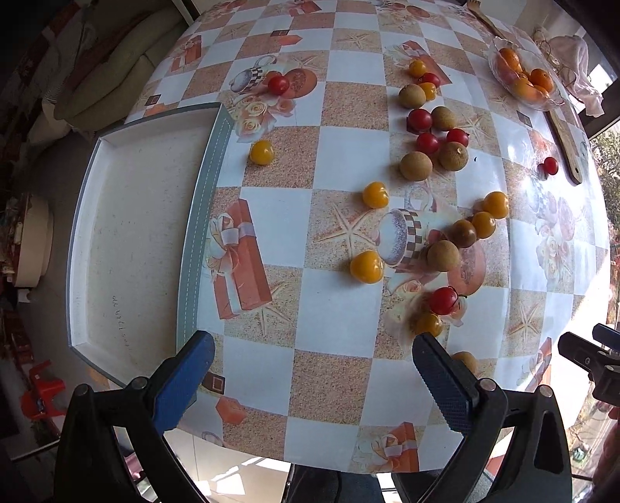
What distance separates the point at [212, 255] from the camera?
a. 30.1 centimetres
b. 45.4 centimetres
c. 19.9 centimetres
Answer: c
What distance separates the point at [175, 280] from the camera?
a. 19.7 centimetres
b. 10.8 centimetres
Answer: a
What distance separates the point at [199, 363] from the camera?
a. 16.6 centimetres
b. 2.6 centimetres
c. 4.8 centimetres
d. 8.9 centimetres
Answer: d
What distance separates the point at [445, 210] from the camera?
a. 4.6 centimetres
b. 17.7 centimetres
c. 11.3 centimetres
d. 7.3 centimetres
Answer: b
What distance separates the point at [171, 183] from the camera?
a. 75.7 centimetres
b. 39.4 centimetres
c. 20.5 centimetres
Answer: c
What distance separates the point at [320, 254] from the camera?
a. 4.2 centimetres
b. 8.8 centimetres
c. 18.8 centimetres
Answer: c
